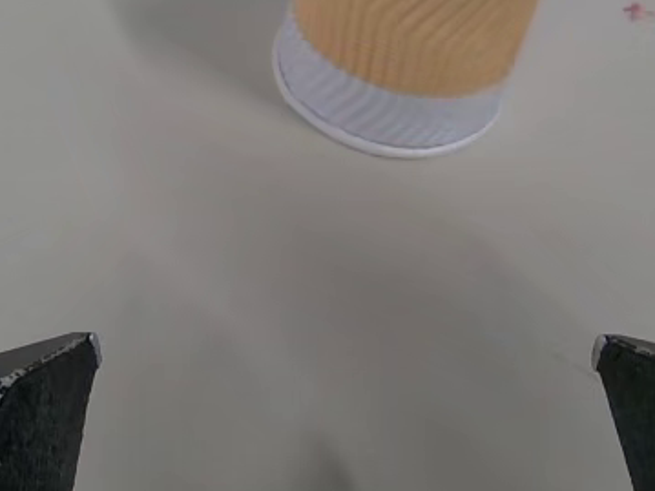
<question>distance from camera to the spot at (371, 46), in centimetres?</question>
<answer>I'd say 18.1 centimetres.</answer>
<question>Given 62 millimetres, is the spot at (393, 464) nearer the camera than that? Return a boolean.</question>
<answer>False</answer>
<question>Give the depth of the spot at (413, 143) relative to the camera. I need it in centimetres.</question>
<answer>Estimated at 20.2 centimetres.</answer>
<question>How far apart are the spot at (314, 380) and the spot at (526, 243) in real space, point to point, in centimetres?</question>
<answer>It comes to 7.3 centimetres.</answer>
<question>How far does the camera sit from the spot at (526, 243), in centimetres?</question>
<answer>Roughly 19.2 centimetres.</answer>
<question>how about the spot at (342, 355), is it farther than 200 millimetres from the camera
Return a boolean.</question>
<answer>False</answer>
